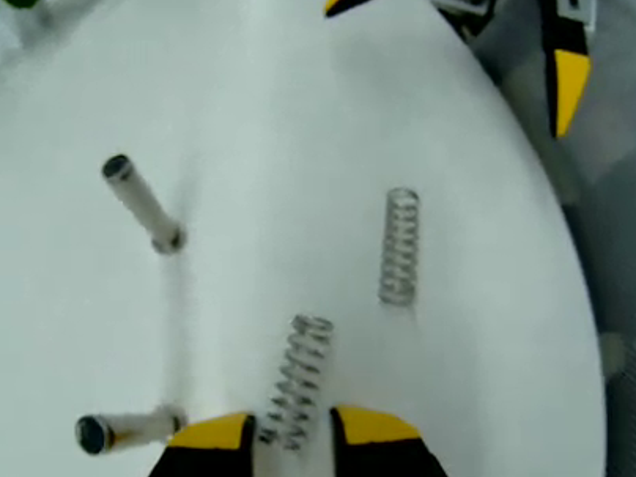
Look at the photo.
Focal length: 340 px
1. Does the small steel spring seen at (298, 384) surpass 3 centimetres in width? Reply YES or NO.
NO
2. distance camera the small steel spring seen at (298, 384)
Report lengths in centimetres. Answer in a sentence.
The small steel spring seen at (298, 384) appears at a camera distance of 12 centimetres.
